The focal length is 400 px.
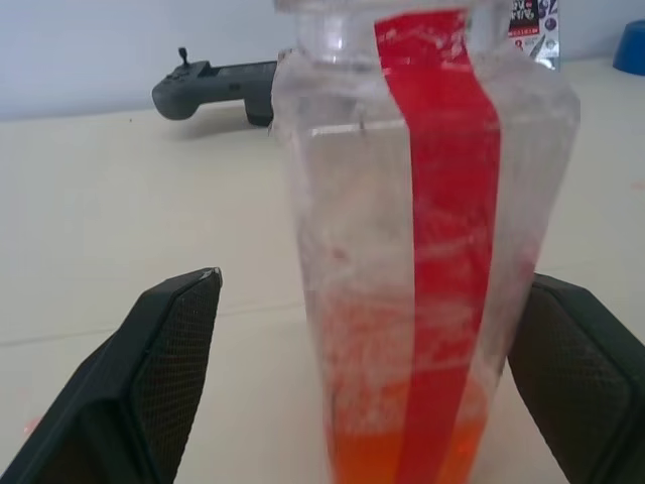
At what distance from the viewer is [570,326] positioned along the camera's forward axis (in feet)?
0.23

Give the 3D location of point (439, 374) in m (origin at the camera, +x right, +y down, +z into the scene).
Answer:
(0.022, 0.025, 0.075)

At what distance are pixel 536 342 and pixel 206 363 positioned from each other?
0.07 metres

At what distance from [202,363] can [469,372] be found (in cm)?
5.5

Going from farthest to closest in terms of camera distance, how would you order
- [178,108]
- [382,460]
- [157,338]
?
[178,108]
[382,460]
[157,338]

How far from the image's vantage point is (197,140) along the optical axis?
40.9 centimetres

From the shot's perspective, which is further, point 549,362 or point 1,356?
point 1,356

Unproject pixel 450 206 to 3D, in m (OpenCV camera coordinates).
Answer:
(0.024, -0.007, 0.073)

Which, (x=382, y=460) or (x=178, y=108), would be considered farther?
(x=178, y=108)

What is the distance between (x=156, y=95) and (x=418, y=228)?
15.17 inches

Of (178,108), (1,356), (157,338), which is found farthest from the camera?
(178,108)

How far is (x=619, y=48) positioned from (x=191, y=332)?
24.55 inches

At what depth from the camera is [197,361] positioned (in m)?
0.08

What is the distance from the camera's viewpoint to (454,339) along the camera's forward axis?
0.07 metres

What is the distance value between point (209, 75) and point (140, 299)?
0.39 metres

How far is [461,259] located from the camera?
2.74 inches

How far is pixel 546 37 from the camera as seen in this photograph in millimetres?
442

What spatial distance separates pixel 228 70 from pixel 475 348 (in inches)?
16.75

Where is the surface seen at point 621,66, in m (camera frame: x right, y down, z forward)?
(0.365, -0.217, 0.482)

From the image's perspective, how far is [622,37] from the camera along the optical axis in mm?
488

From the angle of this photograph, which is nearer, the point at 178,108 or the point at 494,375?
the point at 494,375

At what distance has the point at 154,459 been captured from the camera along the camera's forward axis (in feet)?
0.20

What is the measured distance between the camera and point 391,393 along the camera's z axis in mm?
79
